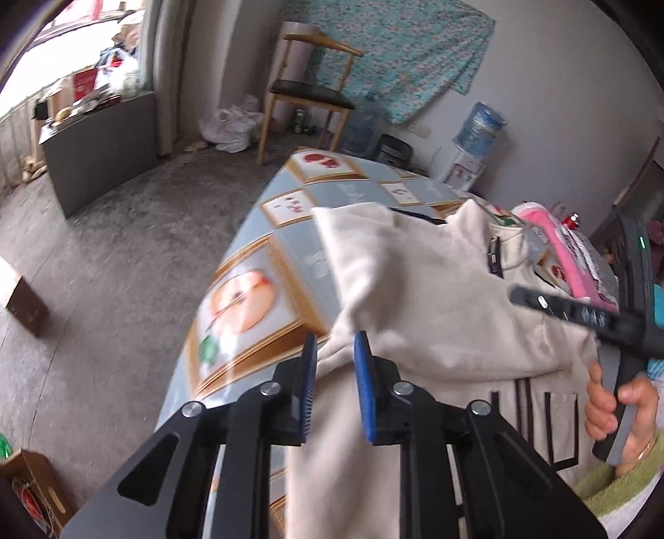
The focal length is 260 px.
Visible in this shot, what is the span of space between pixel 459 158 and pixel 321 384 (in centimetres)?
180.6

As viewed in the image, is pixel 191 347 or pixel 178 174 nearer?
pixel 191 347

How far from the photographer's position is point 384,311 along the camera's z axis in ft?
0.721

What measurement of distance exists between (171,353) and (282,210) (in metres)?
0.524

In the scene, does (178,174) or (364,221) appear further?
(178,174)

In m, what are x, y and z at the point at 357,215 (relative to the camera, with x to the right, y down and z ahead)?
(0.030, -0.074, 0.287)

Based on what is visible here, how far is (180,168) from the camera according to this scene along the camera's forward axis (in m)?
0.987

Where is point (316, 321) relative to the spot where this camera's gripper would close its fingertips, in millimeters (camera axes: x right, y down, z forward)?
(-12, 2, 84)

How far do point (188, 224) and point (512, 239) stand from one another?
96.9 centimetres

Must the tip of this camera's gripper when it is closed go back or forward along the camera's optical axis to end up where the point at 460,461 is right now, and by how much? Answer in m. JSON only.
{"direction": "back", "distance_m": 0.074}

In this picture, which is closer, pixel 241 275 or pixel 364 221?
pixel 241 275

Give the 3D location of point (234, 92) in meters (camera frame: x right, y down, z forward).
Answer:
(-0.553, -1.064, 1.089)

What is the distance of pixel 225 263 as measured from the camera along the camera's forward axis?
25.8 centimetres

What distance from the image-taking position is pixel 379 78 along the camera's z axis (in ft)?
4.240

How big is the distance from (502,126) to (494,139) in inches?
4.78

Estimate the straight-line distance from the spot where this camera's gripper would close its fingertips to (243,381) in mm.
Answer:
87

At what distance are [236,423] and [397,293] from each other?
0.201 metres

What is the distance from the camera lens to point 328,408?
0.167 metres

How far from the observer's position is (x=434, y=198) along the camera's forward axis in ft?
1.457

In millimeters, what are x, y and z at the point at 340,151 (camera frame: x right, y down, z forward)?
(61, -845, 1540)

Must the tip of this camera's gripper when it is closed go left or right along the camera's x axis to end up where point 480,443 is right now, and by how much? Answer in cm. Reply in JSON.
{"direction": "right", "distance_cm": 4.2}

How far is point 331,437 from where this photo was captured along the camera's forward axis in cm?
15.0

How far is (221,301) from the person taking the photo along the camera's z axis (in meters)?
0.221

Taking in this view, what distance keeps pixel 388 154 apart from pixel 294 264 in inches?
56.18

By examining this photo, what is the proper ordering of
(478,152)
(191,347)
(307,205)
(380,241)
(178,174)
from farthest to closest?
(478,152), (178,174), (307,205), (380,241), (191,347)

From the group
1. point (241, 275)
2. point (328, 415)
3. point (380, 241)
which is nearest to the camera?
point (328, 415)

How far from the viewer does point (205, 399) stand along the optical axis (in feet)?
0.531
